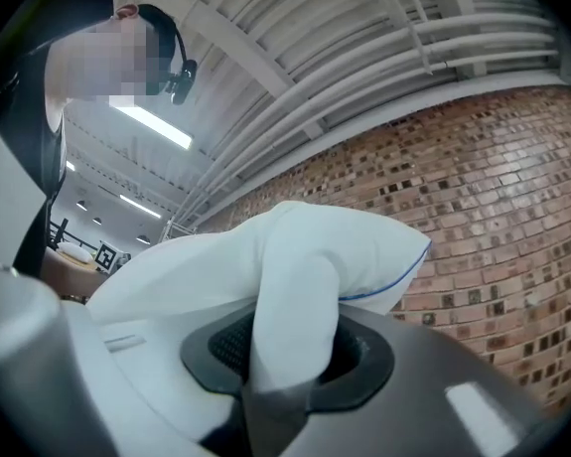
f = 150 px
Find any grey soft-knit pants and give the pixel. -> This photo doesn't show any grey soft-knit pants.
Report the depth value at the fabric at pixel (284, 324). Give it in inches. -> It's roughly 2.7 in from the lens.
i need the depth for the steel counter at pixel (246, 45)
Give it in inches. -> I don't see any steel counter in this image.
